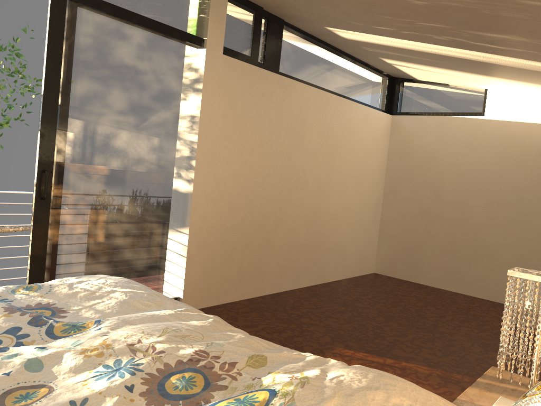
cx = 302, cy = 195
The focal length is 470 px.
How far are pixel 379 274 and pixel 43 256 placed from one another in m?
4.02

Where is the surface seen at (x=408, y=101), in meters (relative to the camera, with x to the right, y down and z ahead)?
(1.29, -1.16, 5.76)

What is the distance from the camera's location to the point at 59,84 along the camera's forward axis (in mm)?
2677

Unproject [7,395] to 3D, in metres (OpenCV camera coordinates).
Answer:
(-0.66, 0.44, 1.04)

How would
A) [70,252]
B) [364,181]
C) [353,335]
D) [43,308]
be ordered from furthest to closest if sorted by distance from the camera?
[364,181] > [353,335] > [70,252] > [43,308]

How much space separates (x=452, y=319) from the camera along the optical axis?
4133mm

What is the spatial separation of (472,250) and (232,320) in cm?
294

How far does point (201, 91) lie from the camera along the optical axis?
3.46m

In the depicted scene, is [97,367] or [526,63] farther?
[526,63]

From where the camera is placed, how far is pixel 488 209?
505 cm

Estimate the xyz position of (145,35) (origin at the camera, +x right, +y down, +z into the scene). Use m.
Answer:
(-1.04, -1.06, 3.08)

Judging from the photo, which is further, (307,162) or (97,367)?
(307,162)

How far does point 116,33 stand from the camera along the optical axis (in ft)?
9.58

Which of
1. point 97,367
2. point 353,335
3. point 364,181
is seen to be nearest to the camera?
point 97,367

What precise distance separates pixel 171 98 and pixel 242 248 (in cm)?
138

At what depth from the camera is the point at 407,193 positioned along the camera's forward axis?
5634 millimetres

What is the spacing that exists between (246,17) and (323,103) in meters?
1.22

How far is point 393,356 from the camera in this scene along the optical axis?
308 centimetres

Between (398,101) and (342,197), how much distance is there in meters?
1.60

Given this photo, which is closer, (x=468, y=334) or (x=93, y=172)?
(x=93, y=172)

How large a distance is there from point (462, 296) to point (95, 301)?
13.9 ft

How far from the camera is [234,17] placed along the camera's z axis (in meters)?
3.66

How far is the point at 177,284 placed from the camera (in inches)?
138
